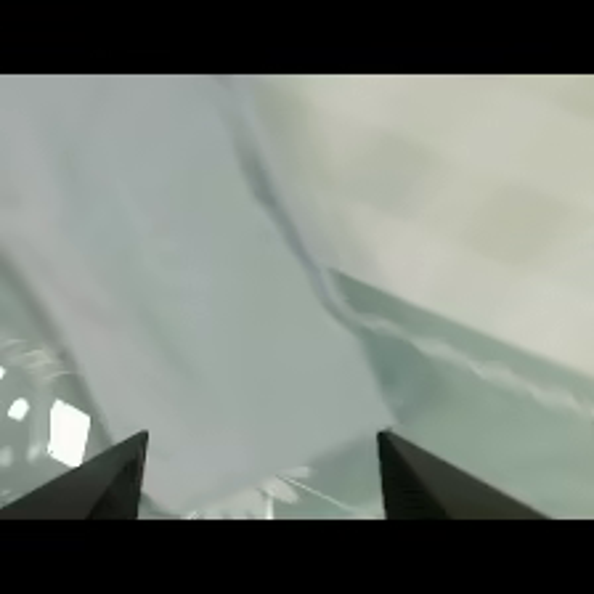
Prompt: Tell me the distance from the viewpoint to the point at x=41, y=171. Measure in mm.
Response: around 412 millimetres

Prompt: The point at x=361, y=449 is how far from the camera in mm?
Response: around 378 millimetres

Prompt: Which is farther from the spot the photo was taken from, the point at x=568, y=194 or the point at x=415, y=436?
Response: the point at x=415, y=436

